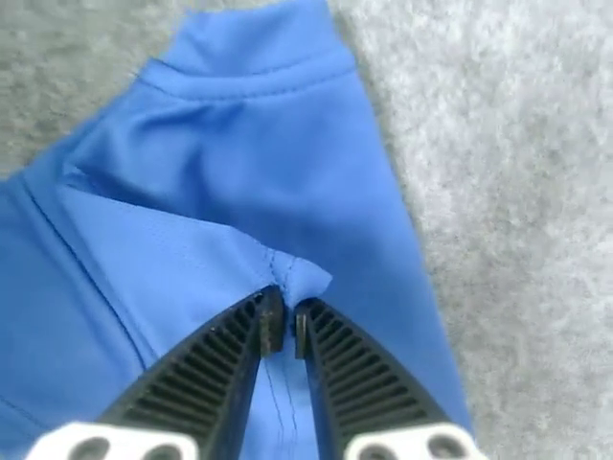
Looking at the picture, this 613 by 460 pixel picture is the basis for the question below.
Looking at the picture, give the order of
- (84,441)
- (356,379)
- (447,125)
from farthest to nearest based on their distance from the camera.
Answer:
(447,125), (356,379), (84,441)

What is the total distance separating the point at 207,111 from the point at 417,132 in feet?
0.246

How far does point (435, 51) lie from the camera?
152 millimetres

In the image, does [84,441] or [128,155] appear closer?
[84,441]

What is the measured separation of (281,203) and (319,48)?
51 millimetres

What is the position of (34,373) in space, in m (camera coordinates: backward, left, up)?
(-0.157, 0.102, -0.052)

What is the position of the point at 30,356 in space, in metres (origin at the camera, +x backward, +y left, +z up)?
(-0.155, 0.102, -0.045)

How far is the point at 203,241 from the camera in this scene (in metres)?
0.137

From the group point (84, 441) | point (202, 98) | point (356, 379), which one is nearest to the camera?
point (84, 441)

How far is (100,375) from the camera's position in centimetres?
15.8

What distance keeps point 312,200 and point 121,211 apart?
0.063 meters

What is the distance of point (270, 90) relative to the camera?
0.138m

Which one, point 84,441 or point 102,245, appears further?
point 102,245

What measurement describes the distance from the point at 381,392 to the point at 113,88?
127 millimetres

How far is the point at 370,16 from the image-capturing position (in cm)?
14.7

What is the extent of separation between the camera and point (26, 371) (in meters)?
0.156

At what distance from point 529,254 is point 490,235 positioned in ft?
0.064

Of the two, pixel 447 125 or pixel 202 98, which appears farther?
pixel 447 125

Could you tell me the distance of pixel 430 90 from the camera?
155 millimetres

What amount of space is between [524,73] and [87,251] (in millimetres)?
166

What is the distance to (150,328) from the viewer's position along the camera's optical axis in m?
0.150

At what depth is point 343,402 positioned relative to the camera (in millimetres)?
88

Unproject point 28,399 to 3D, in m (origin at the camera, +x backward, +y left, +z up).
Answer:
(-0.159, 0.105, -0.062)
